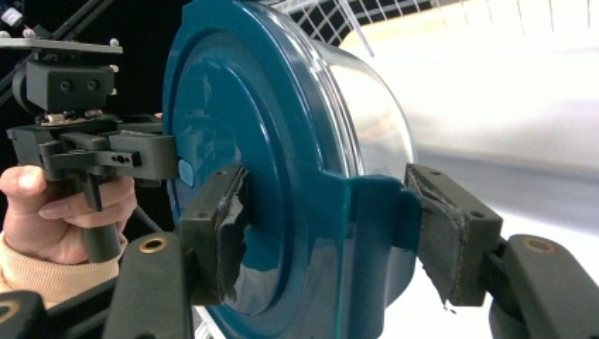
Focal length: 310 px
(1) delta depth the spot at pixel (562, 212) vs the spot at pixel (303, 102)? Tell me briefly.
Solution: by 14.6 cm
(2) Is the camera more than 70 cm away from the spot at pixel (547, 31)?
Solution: no
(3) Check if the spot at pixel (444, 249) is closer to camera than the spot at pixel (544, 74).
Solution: yes
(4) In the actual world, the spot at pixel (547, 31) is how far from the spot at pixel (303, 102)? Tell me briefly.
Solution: About 36.6 cm.
